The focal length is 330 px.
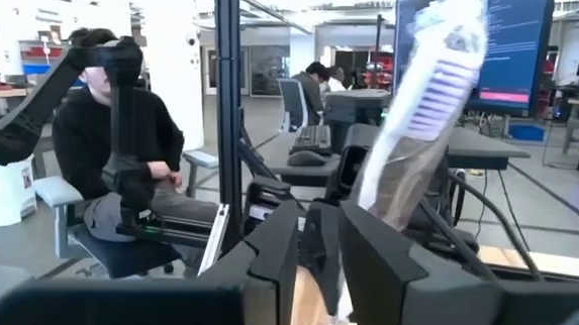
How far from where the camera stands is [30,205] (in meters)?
2.638

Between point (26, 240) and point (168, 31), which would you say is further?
point (168, 31)

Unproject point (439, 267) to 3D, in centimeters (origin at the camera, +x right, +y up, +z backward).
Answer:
(2.9, -2.0, -6.3)

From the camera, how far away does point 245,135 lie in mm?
610

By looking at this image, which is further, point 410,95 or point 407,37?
point 407,37

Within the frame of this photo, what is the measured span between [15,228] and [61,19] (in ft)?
11.135

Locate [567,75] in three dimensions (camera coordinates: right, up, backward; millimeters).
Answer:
(4136, 1302, -4857)

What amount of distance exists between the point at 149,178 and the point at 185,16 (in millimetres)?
3480

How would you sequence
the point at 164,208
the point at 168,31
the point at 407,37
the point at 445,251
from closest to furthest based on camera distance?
the point at 445,251
the point at 164,208
the point at 407,37
the point at 168,31

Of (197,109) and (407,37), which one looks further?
(197,109)

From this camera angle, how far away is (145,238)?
724mm

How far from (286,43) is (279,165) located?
176.31 inches

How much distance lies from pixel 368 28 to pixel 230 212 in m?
5.131

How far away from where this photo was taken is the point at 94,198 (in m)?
1.249

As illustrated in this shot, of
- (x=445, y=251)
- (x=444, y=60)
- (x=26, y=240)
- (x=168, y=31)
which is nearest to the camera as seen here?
(x=444, y=60)

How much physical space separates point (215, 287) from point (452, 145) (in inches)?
44.64

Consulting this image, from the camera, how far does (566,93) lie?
496.4 centimetres

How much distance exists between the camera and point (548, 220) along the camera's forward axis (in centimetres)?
285.6

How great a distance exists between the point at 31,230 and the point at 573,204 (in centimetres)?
473.9

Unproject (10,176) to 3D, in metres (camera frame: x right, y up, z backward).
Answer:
(-2.068, -0.101, -2.394)

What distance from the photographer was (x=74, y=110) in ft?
3.770

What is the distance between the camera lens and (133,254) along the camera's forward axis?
1.201 metres

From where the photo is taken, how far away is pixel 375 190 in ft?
0.406
